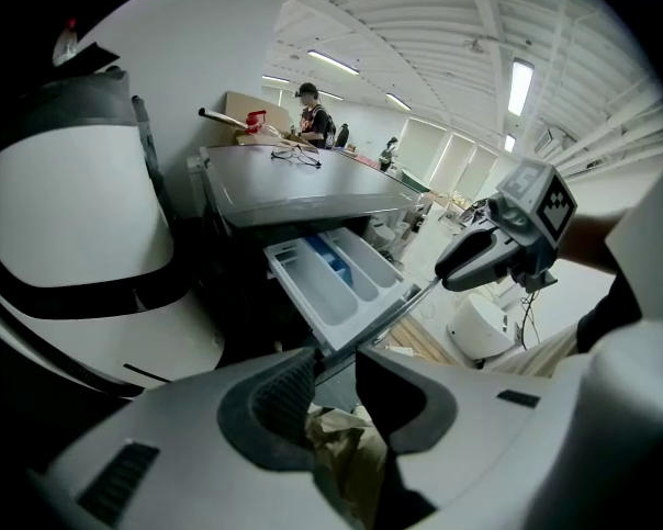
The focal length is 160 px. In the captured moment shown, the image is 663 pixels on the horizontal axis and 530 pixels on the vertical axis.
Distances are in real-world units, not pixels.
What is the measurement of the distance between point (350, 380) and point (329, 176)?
0.962 metres

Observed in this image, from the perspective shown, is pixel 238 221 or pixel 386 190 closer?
pixel 238 221

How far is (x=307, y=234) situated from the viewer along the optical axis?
0.708 ft

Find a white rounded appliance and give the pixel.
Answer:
(69, 207)

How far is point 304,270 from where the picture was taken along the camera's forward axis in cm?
17.9

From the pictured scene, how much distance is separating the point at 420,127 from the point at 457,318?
19.881 feet

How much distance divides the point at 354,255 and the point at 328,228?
0.187 ft

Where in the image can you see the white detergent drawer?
[334,275]

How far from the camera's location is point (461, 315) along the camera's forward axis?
132.6 cm

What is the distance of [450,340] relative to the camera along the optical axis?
4.709 feet

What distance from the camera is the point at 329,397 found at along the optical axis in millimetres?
717

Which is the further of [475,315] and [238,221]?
[475,315]

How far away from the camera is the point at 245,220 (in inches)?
6.69

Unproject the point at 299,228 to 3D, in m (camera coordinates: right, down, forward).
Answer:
(-0.041, -0.046, 0.203)

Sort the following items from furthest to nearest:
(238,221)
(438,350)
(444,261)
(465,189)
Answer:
(465,189) > (438,350) > (444,261) > (238,221)

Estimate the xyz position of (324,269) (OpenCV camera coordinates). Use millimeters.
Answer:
(-7, 5, 170)

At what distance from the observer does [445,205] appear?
11.883 ft

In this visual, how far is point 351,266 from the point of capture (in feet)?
0.601

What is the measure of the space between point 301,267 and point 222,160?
35.9 cm
